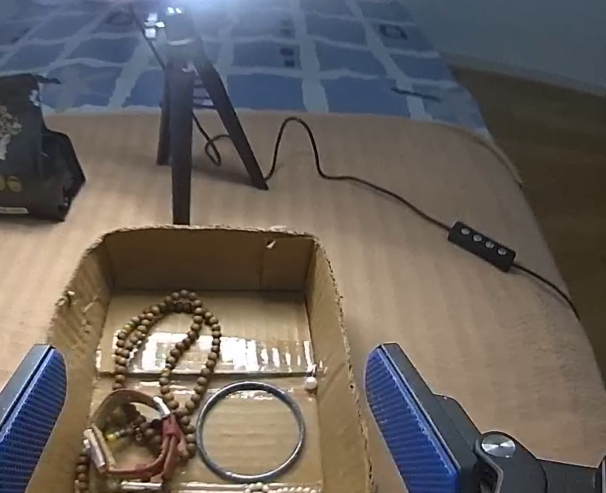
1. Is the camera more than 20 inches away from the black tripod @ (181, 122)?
No.
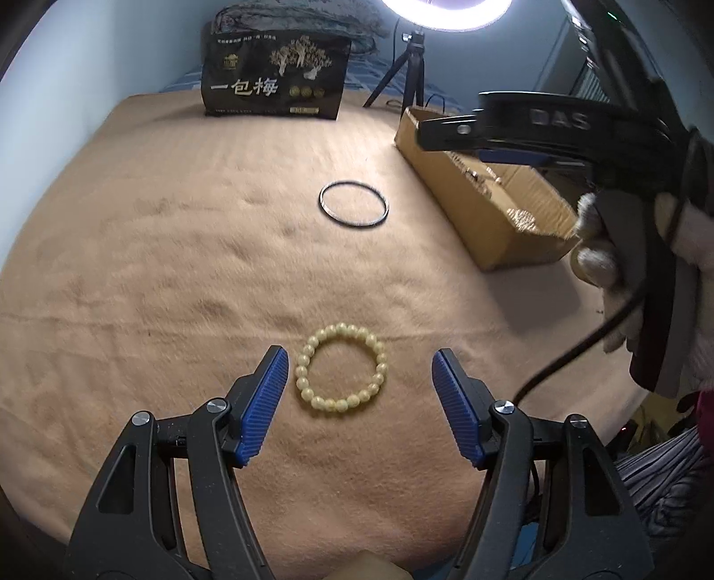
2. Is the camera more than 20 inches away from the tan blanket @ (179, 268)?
No.
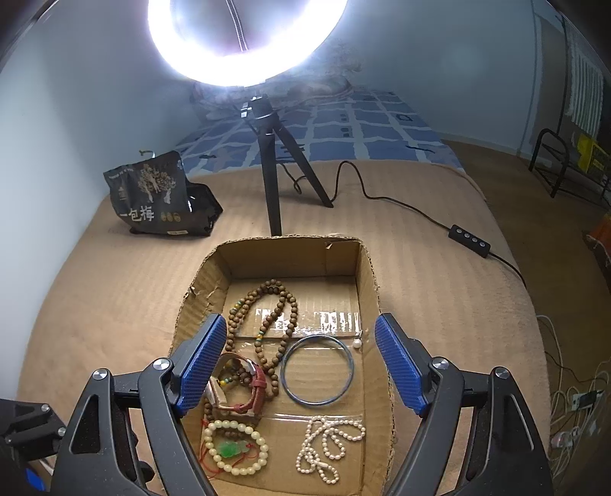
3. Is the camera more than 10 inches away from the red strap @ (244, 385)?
No.
